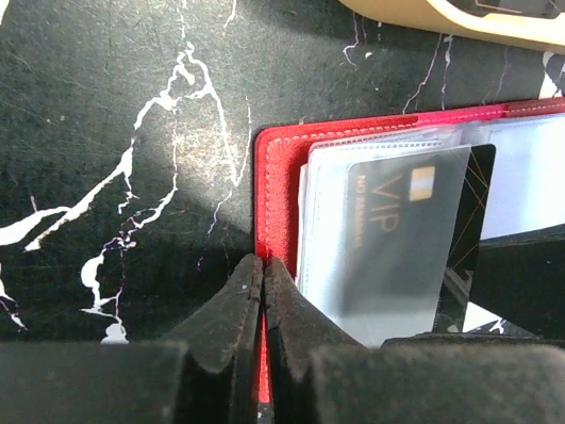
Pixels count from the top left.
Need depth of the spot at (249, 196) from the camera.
5.5 inches.
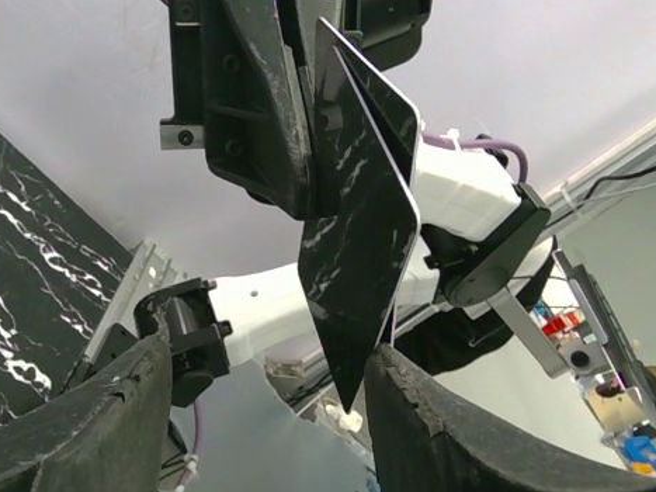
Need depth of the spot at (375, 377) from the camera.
4.8 inches.
